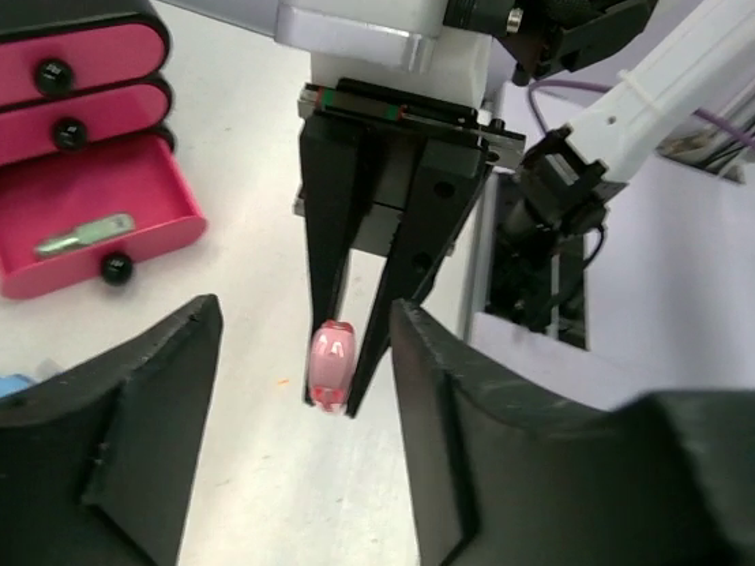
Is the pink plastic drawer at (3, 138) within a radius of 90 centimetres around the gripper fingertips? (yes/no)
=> Yes
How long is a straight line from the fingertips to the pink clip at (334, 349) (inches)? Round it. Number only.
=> 1
